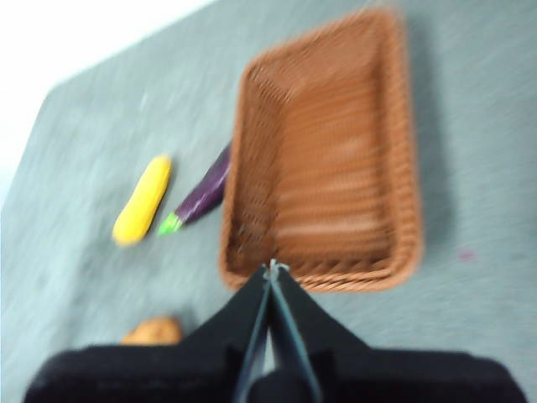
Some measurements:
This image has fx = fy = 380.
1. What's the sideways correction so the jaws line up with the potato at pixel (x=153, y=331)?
Lining my fingers up with the potato at pixel (x=153, y=331) takes a sideways move of 13.7 cm left.
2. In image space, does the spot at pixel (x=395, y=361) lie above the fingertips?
No.
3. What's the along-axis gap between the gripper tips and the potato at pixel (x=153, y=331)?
Along where the gripper points, the separation between its tips and the potato at pixel (x=153, y=331) is 24.3 cm.
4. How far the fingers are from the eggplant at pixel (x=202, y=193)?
The gap from the gripper tips to the eggplant at pixel (x=202, y=193) is around 37.4 cm.
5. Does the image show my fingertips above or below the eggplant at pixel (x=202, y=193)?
The fingertips appear below the eggplant at pixel (x=202, y=193) in the image.
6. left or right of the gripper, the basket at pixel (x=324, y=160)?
Relative to the end effector, the basket at pixel (x=324, y=160) falls on the right.
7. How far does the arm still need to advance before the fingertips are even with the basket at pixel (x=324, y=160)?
Moving straight along its axis, the tool tip reaches the level of the basket at pixel (x=324, y=160) after 30.6 cm.
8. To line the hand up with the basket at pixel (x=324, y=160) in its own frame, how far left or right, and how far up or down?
The in-plane displacement from the gripper axis to the basket at pixel (x=324, y=160) amounts to 5.5 cm right and 4.0 cm down.
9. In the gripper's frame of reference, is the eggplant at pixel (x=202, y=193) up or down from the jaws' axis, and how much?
The TCP, moving up or down in gripper coordinates to center on the eggplant at pixel (x=202, y=193), needs to go 9.5 cm down.
